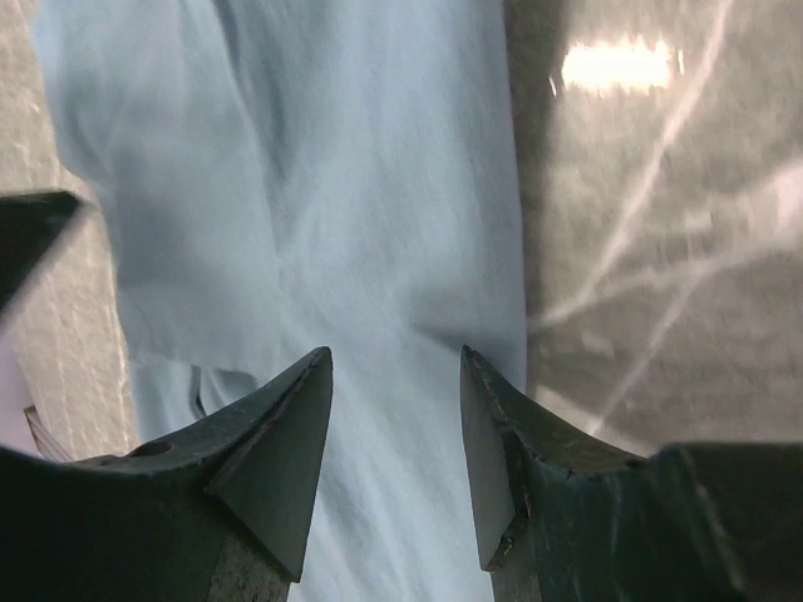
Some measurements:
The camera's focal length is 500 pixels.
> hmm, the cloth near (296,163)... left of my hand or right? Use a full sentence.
To grasp the cloth near (296,163), the jaws have to slide left.
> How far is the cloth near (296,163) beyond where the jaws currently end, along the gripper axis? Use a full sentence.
In the pointing direction, the distance still to close between the jaws and the cloth near (296,163) is 71 millimetres.
